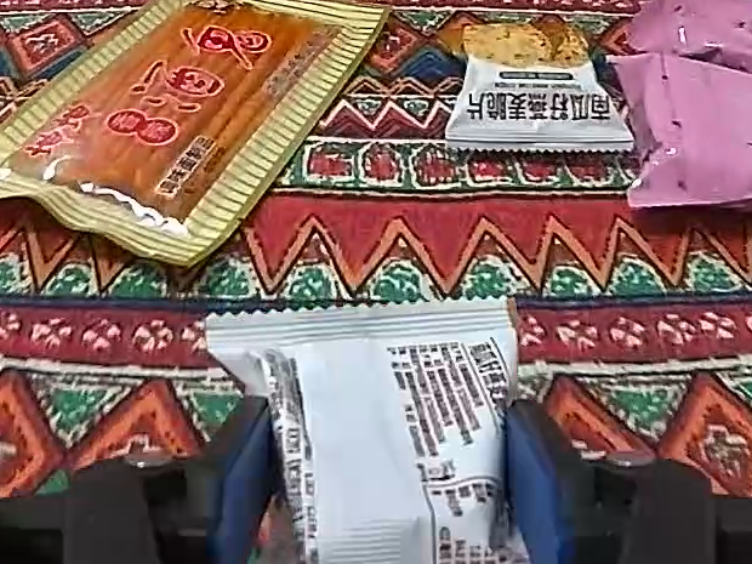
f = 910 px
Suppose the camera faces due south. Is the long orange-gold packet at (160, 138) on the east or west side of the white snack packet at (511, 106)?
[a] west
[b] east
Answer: b
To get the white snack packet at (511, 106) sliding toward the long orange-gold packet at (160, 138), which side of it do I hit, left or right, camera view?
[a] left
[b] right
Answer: b
